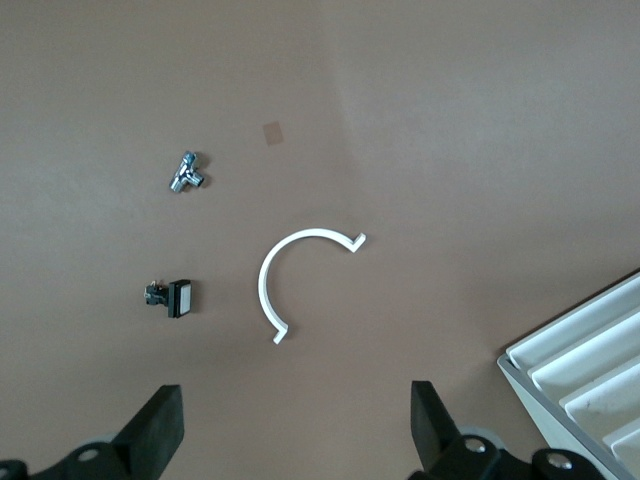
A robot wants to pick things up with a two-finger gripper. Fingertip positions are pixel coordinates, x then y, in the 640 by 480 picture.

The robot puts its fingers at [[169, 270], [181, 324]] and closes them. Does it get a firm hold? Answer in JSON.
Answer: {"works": true}

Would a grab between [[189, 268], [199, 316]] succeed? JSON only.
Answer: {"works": false, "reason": "slips"}

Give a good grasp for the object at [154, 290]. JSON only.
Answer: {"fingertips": [[171, 322], [177, 268]]}

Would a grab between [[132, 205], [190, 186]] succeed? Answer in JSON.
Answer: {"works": false, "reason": "slips"}

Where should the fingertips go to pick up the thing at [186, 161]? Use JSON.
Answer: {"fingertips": [[174, 166], [209, 187]]}

